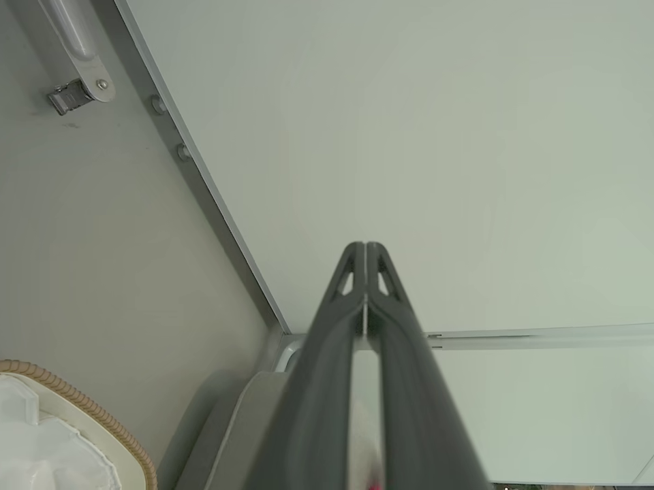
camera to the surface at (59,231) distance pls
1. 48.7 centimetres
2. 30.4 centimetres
1. 48.7 centimetres
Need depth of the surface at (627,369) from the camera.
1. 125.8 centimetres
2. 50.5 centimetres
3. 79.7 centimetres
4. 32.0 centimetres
3. 79.7 centimetres
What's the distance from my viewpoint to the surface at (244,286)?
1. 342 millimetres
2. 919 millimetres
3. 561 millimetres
2. 919 millimetres
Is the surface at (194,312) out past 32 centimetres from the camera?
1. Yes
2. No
1. Yes
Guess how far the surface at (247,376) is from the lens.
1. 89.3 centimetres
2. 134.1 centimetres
1. 89.3 centimetres
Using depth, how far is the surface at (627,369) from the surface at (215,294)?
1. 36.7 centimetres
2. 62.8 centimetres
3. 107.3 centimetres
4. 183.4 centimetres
3. 107.3 centimetres
